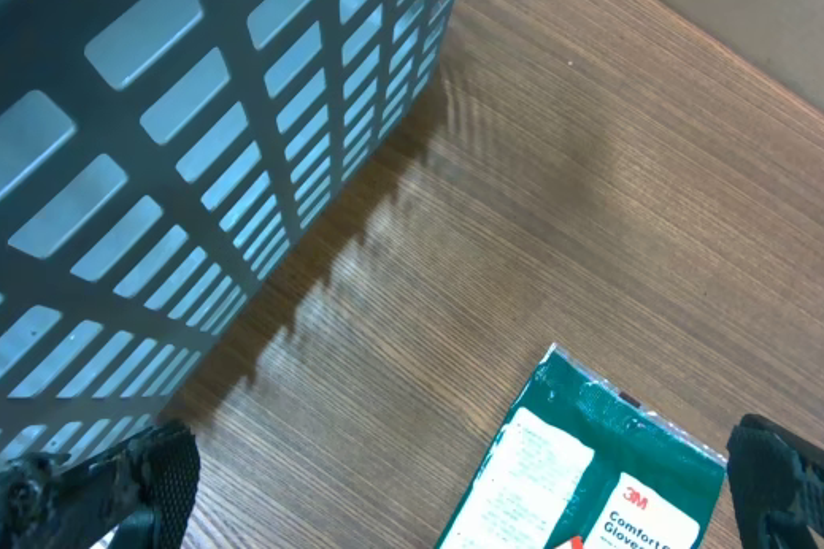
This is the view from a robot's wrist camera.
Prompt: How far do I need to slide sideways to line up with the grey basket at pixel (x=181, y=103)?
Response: Left: 2.8in

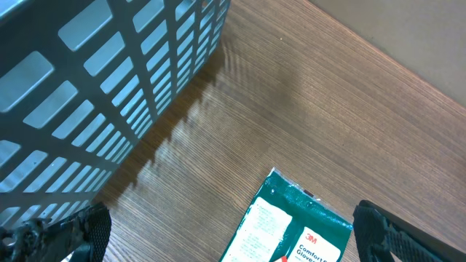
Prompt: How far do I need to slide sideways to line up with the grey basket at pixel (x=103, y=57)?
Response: Left: 2.8in

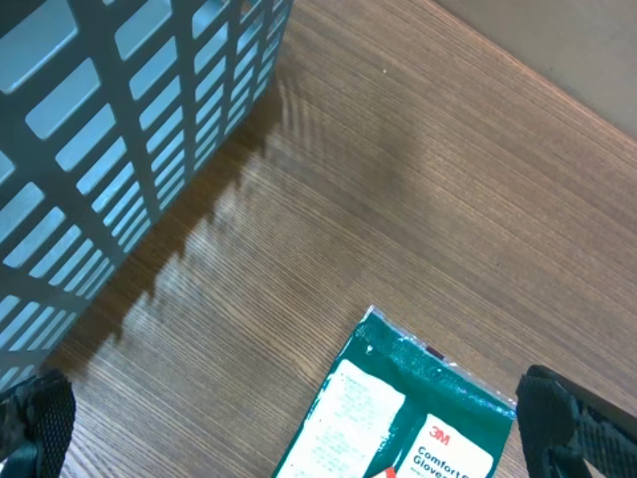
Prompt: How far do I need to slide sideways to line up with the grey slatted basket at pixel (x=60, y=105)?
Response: Left: 2.8in

